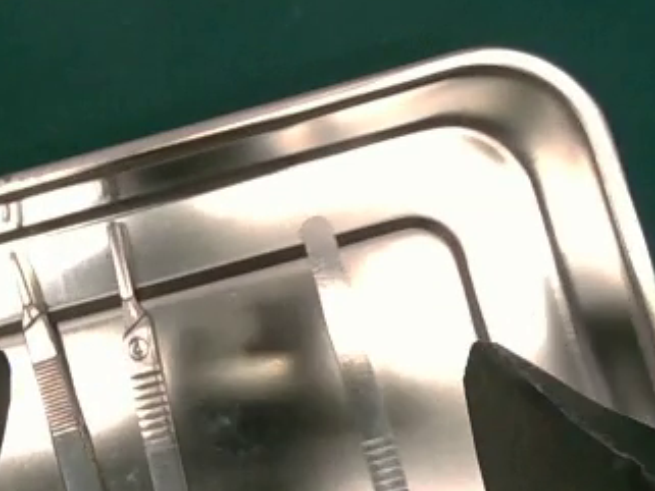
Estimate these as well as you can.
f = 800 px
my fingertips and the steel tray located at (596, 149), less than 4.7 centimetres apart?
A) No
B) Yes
A
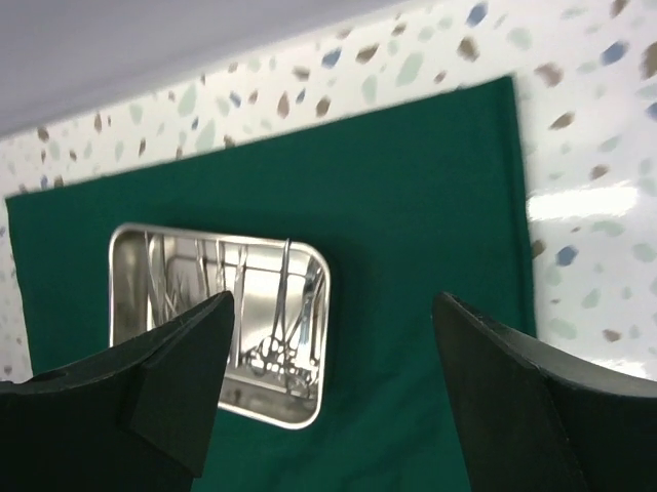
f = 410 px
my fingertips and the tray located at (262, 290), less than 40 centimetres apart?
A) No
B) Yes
B
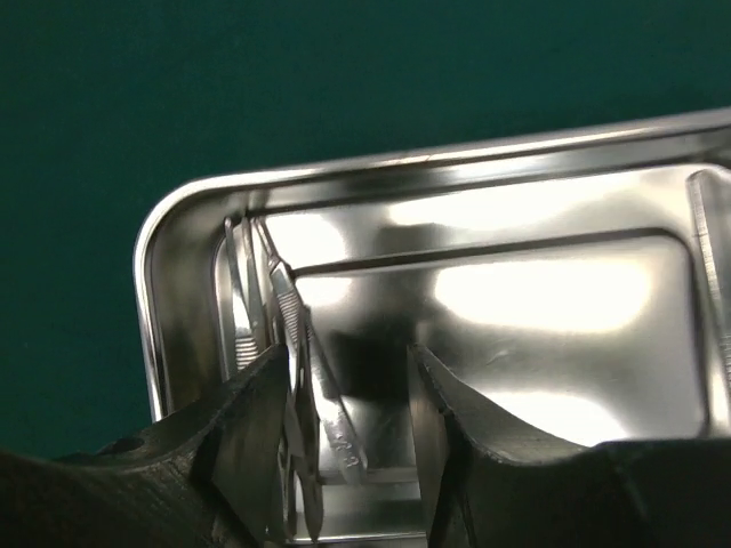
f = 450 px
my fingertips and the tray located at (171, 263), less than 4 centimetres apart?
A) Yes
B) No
B
